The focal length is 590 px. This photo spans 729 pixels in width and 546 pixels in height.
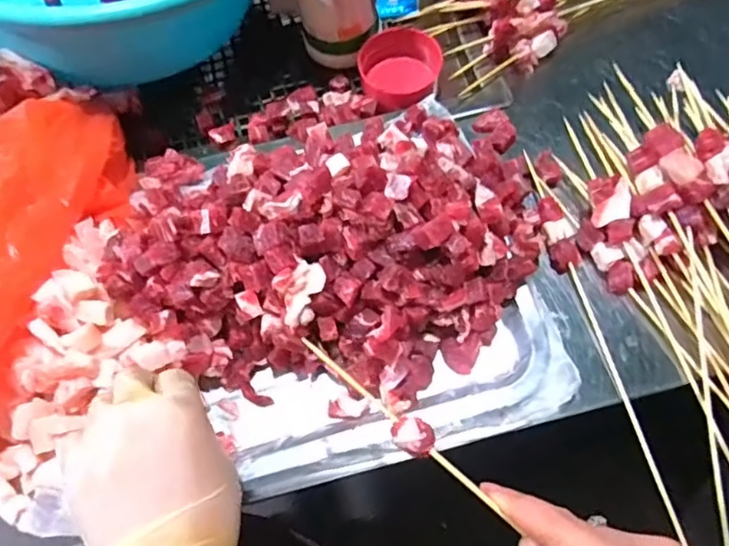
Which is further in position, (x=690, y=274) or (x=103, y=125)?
(x=103, y=125)

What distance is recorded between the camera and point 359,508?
0.773m

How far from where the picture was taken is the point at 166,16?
0.431 meters

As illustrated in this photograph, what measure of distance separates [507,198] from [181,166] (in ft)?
0.745

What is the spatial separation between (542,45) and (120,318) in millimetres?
364

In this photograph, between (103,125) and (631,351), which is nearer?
(631,351)

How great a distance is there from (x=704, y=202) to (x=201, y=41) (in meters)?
0.382

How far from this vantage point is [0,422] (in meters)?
0.355

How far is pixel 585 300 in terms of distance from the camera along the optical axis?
37.9cm

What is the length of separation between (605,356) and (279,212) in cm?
21.9

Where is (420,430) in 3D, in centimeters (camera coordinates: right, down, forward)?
(2.7, 7.6, 28.4)

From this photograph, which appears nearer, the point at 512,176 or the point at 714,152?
the point at 714,152

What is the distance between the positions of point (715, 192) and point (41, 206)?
40.0 cm

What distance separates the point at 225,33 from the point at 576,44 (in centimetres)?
28.3

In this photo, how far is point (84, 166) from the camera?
38.0 cm

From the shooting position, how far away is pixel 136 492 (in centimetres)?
26.9

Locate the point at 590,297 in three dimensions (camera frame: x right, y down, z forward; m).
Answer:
(0.148, 0.016, 0.383)

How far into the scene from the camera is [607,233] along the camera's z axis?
377 millimetres

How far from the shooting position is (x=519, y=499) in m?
0.278

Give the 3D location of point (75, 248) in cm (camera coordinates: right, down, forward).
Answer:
(-17.8, -1.5, 36.3)

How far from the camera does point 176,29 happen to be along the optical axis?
0.444 metres
